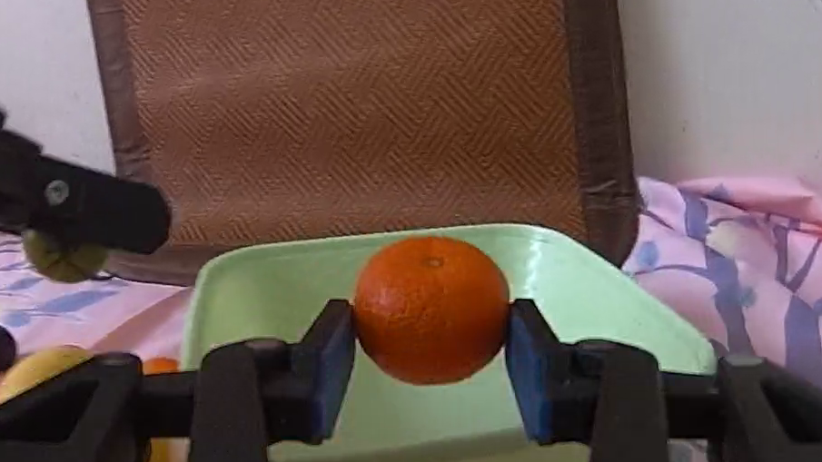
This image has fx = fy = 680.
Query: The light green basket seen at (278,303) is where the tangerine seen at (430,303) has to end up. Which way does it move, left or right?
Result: left
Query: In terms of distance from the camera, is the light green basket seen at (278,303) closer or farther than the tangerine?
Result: farther
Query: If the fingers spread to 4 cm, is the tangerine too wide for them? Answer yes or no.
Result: no
